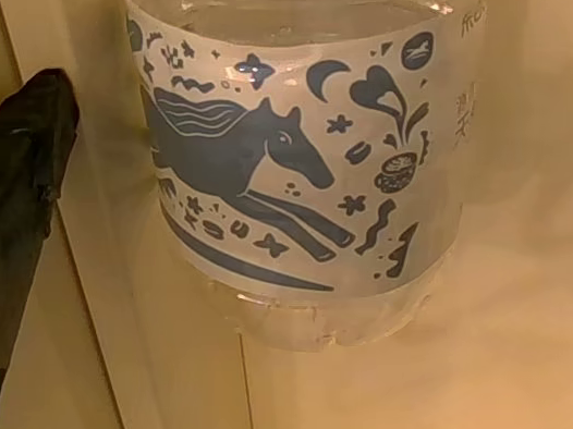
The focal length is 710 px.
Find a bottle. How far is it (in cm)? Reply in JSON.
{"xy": [288, 20], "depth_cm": 10.7}
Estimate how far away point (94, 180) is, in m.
0.136
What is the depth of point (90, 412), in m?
0.160
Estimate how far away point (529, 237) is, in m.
0.205
